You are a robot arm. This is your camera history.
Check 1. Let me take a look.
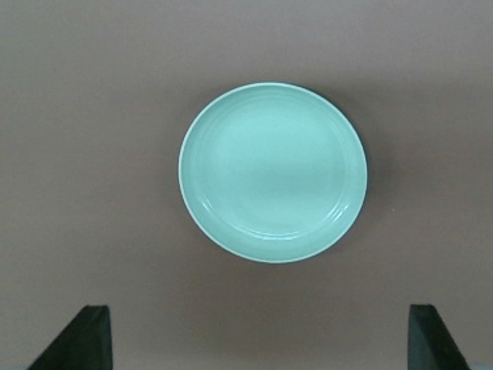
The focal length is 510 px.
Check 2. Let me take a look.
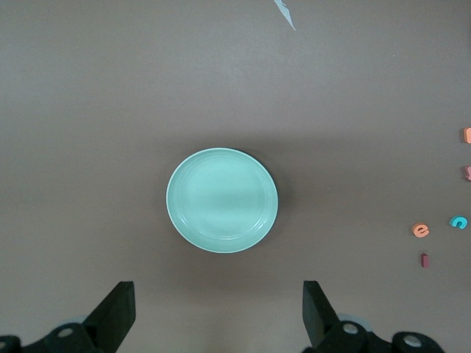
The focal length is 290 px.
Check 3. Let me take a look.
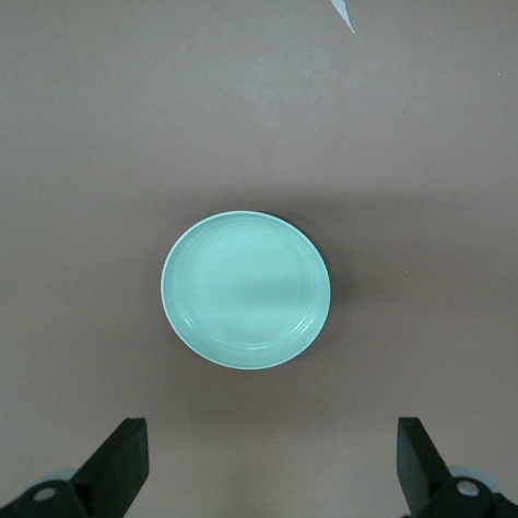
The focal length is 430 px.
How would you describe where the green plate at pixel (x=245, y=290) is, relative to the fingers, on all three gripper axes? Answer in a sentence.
Go 57 millimeters left, 4 millimeters up and 349 millimeters forward.
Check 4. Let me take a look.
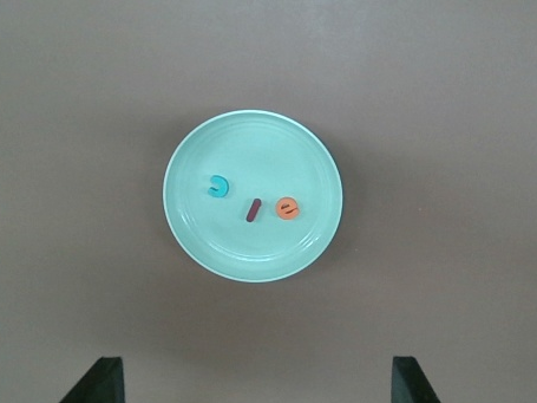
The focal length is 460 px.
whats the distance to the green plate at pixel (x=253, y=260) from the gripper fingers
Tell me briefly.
Around 374 millimeters to the green plate at pixel (x=253, y=260).
